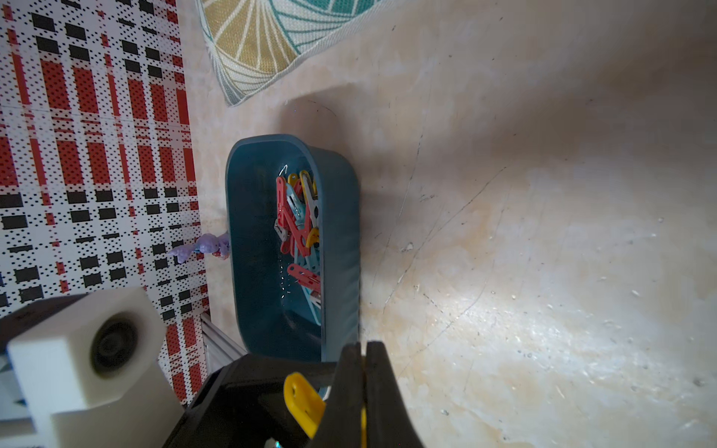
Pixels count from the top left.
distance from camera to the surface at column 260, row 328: 13 in
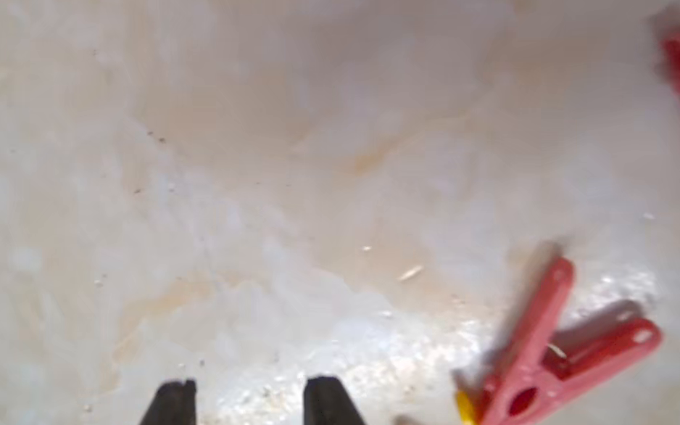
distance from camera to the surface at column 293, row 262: 7 in
